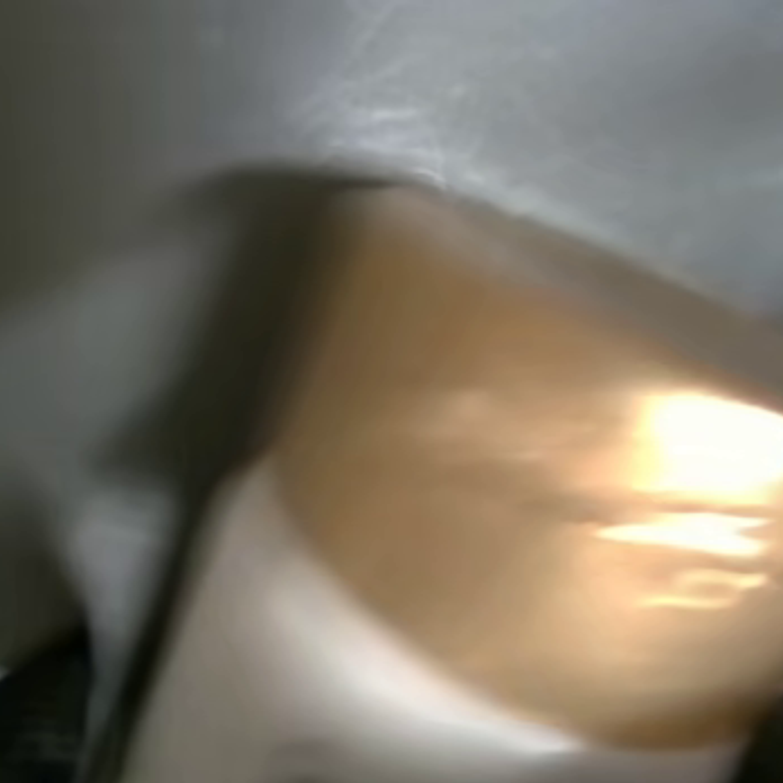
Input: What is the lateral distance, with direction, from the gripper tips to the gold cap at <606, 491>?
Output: 25 mm right
